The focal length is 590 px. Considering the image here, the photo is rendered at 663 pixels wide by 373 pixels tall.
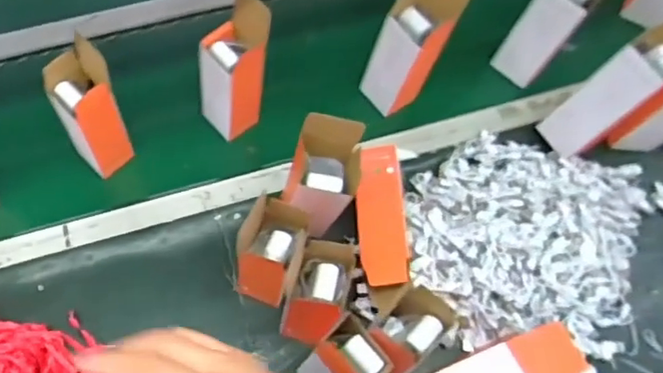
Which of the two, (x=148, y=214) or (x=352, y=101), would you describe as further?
(x=352, y=101)

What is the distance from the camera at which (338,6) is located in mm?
953

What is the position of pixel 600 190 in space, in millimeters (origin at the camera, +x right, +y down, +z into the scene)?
(366, 6, 909)

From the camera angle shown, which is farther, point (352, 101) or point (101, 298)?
point (352, 101)

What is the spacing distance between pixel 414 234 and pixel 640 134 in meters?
0.38

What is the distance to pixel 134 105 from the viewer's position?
96.1cm

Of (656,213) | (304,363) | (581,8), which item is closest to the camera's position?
(304,363)

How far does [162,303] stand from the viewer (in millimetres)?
789

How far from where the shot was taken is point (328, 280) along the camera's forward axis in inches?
25.08

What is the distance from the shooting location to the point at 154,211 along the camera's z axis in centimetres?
82.3

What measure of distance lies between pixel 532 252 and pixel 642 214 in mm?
219

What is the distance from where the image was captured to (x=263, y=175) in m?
0.88

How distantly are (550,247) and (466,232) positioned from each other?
0.344 feet

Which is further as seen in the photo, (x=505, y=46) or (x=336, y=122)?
(x=505, y=46)

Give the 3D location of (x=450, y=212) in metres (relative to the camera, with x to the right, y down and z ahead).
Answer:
(0.157, 0.037, 0.856)

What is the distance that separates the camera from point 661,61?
0.82 m

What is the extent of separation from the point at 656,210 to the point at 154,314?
742 millimetres

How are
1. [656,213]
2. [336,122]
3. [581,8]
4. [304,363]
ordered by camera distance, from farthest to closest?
[656,213] > [581,8] > [304,363] > [336,122]

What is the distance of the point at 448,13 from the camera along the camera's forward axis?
77.2 cm

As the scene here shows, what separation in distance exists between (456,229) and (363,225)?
14.9 centimetres

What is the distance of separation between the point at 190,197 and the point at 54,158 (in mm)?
254

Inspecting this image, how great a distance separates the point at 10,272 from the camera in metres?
0.74

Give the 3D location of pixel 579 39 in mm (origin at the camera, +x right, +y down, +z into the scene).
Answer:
(408, -249, 1097)
